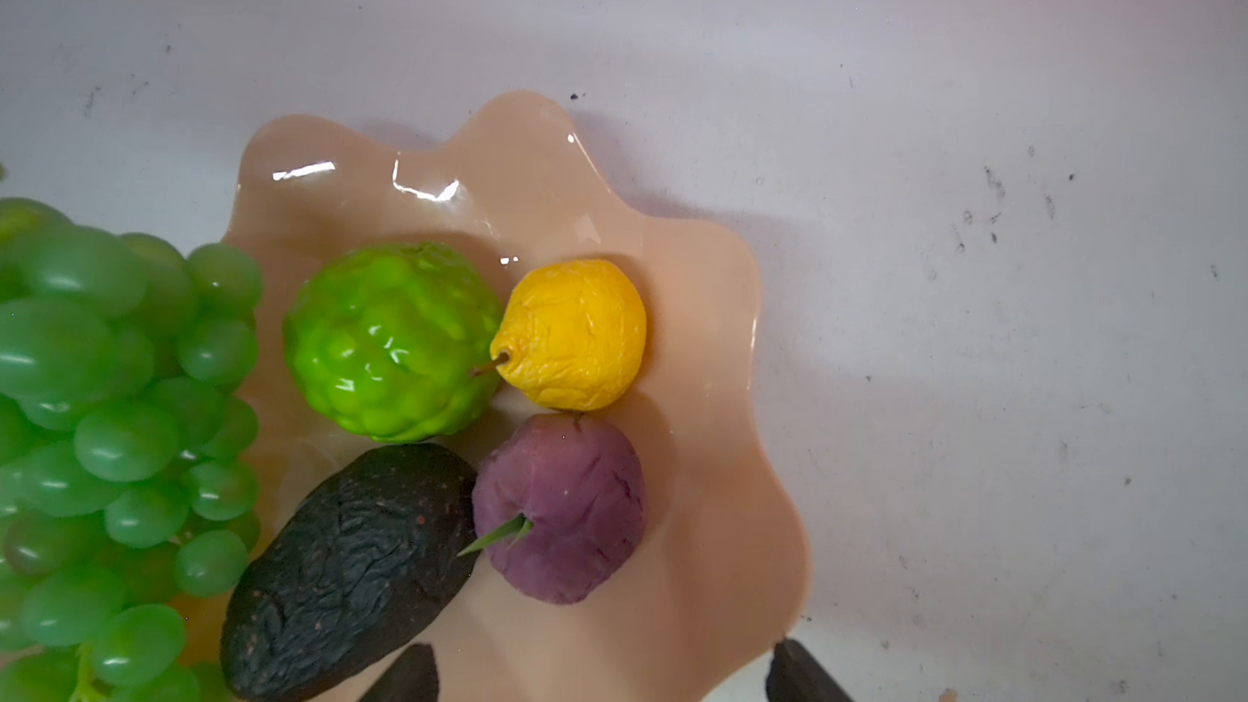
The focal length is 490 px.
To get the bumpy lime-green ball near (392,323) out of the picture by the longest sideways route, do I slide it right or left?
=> right
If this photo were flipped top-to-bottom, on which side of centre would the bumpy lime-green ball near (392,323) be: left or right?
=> left
